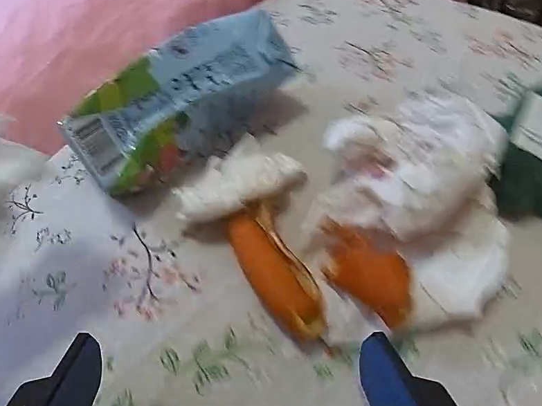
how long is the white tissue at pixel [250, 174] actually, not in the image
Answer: Approximately 5.7 cm.
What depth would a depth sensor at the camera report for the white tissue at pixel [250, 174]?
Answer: Approximately 19.3 cm.
